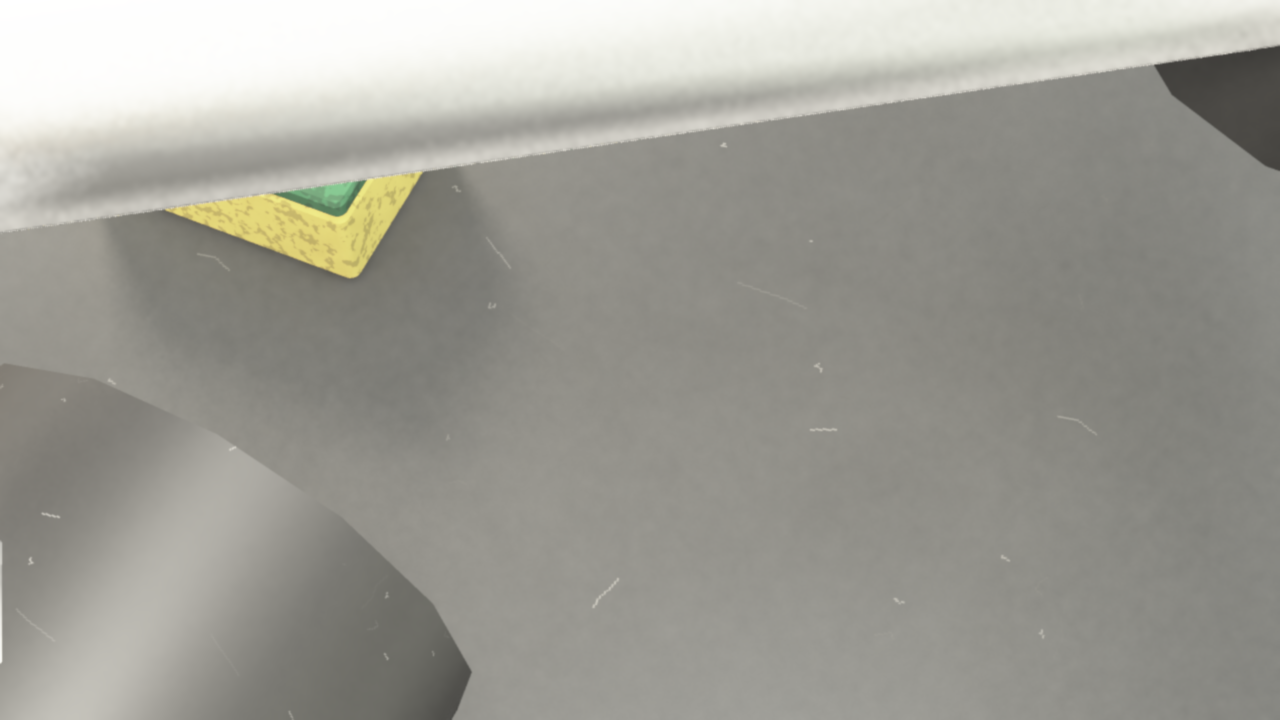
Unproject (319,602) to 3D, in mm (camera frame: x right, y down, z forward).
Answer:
(-44, 33, 271)

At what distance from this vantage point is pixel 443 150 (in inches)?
10.14

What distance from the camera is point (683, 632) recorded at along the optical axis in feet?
1.619

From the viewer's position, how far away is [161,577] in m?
0.262

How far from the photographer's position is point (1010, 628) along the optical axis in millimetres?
494

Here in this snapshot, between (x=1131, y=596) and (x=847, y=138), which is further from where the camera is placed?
(x=847, y=138)

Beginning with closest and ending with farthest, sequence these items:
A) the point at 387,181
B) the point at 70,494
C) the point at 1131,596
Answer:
the point at 70,494, the point at 1131,596, the point at 387,181

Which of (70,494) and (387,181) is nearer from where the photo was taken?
(70,494)

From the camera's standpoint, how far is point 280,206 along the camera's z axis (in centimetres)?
53.1

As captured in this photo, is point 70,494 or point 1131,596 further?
point 1131,596

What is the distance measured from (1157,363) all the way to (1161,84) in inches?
3.88

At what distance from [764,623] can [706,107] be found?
9.86 inches

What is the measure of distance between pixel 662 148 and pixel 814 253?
0.185ft

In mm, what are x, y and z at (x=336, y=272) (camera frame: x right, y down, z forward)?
(-84, -24, 548)

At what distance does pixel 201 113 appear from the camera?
0.775ft

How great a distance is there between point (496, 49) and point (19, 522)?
0.091 m

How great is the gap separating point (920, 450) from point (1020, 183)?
9.5cm

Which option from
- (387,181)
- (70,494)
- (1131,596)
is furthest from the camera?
(387,181)

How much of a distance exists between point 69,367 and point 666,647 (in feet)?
0.593

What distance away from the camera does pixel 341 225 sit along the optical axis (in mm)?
527

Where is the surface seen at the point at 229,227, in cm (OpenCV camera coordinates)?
(-11.5, -3.7, 55.3)

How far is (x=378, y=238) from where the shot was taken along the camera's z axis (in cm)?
55.3

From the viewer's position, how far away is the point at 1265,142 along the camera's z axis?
1.076 ft
